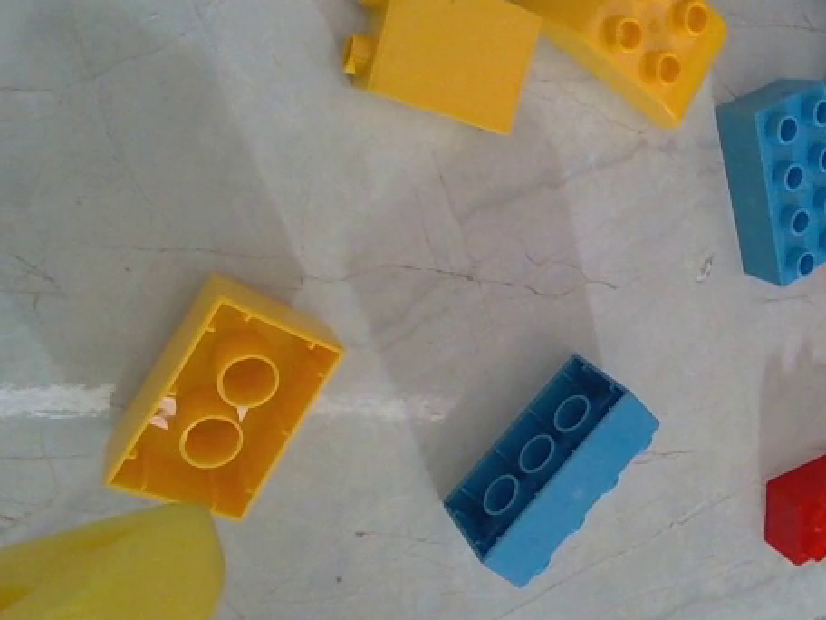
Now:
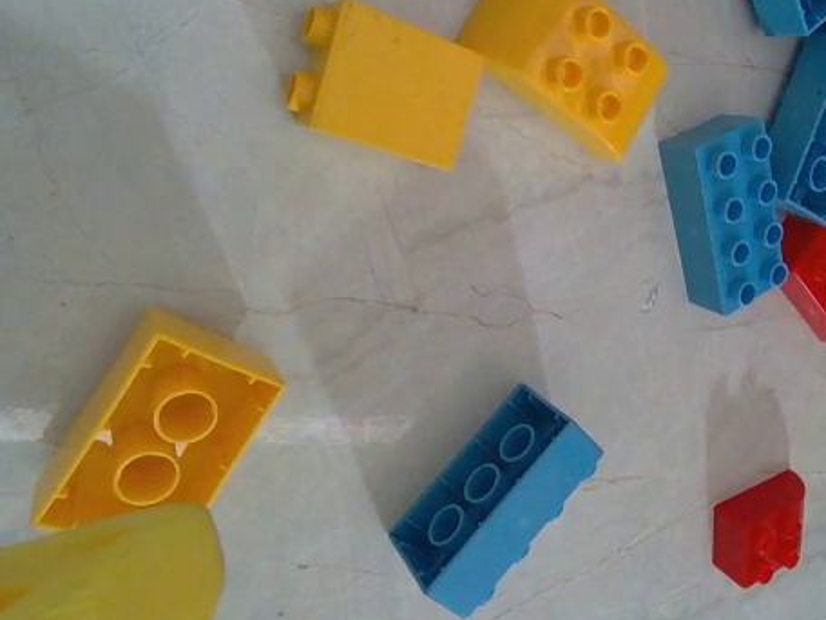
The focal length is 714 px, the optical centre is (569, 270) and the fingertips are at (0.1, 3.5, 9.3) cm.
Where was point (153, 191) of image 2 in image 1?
[212, 156]
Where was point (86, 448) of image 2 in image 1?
[152, 411]
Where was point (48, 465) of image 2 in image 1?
[116, 427]
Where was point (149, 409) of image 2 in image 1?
[213, 373]
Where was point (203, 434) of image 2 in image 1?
[265, 399]
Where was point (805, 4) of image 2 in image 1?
out of view
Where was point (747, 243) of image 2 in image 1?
[806, 212]
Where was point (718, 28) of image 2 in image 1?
out of view
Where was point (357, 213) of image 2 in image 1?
[413, 179]
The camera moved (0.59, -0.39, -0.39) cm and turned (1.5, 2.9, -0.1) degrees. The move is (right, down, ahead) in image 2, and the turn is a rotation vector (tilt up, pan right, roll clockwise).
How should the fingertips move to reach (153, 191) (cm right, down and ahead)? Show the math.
In image 1: (212, 156)
Lens distortion: small
Corrected for the turn = (212, 156) rotated by (-1.5, -2.9, 0.1) degrees = (167, 172)
Parallax in y = 172 - 191 = -19 px
Pixels from centre = 172 - 270 = -98 px
Depth = (focal length * move down - pixels from centre * move ahead) / parallax = (714 * (-0.39) - (-98) * (-0.39)) / (-19) = (-278.46 - 38.22) / (-19) = -316.68 / (-19) = 16.7 cm
Right of the camera = (x - centre x) * depth / focal length = (153 - 569) * 16.7 / 714 = -9.7 cm
Down from the camera = (y - centre y) * depth / focal length = (191 - 270) * 16.7 / 714 = -1.8 cm
From the fingertips = (right, down, depth) - fingertips = (-9.7, -1.8, 16.7) - (0.1, 3.5, 9.3) = (-9.8, -5.3, 7.4) cm
Between the fingers? no
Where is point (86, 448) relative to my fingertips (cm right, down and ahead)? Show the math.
In image 1: (152, 411)
Lens distortion: small, but the shift is too small to rely on once the turn is undone
Estimated depth ≈ 14.9 cm
Right of the camera = (x - centre x) * depth / focal length = (86 - 569) * 14.9 / 714 = -10.1 cm
Down from the camera = (y - centre y) * depth / focal length = (448 - 270) * 14.9 / 714 = 3.7 cm
From the fingertips = (right, down, depth) - fingertips = (-10.1, 3.7, 14.9) - (0.1, 3.5, 9.3) = (-10.2, 0.2, 5.6) cm
Between the fingers? no
